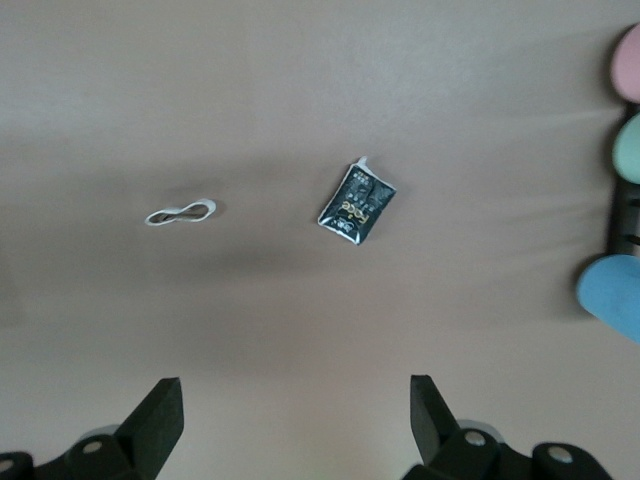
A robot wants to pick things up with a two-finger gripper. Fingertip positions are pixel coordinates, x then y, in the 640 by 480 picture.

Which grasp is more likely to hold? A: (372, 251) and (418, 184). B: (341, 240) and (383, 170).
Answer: B

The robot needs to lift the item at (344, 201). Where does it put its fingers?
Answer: [[328, 183], [385, 218]]

